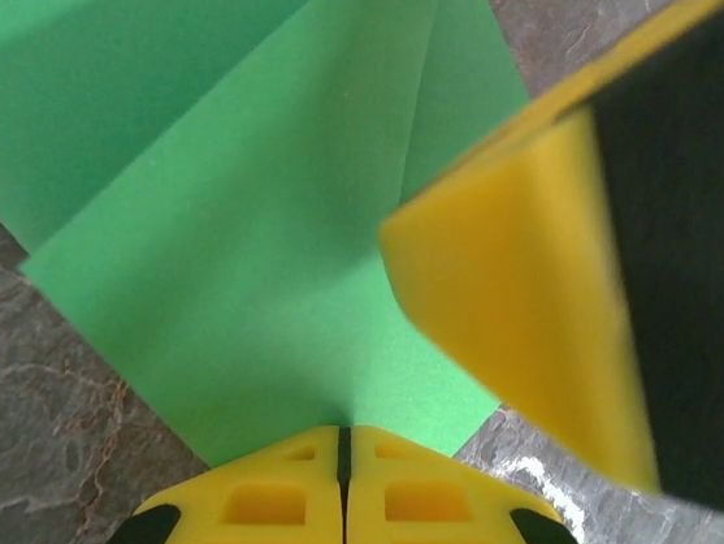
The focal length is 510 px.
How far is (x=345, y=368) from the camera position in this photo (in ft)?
0.299

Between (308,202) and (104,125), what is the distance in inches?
1.27

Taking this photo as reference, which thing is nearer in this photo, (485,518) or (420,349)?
(485,518)

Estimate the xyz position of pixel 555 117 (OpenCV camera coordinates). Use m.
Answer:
(0.015, -0.012, 0.041)

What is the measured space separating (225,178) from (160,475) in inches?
1.88

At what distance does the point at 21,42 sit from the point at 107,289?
3.4cm

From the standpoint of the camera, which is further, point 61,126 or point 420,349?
point 420,349

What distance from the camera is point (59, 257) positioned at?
6.6 centimetres

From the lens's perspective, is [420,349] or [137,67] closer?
[137,67]

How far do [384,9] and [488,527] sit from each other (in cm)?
7.9

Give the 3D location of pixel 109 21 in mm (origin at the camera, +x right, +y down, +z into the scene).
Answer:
(-35, -35, 69)

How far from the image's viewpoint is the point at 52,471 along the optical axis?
72 millimetres

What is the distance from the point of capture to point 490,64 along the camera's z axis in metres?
0.103

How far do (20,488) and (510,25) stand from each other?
0.119 metres

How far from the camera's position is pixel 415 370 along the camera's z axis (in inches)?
3.89

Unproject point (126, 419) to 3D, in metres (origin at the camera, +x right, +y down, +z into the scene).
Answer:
(-0.036, 0.022, 0.076)

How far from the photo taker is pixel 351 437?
0.084 meters

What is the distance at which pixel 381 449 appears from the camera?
0.082 metres

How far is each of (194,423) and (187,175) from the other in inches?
1.51

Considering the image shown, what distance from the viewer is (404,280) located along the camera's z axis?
68mm

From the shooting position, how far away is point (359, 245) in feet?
0.295
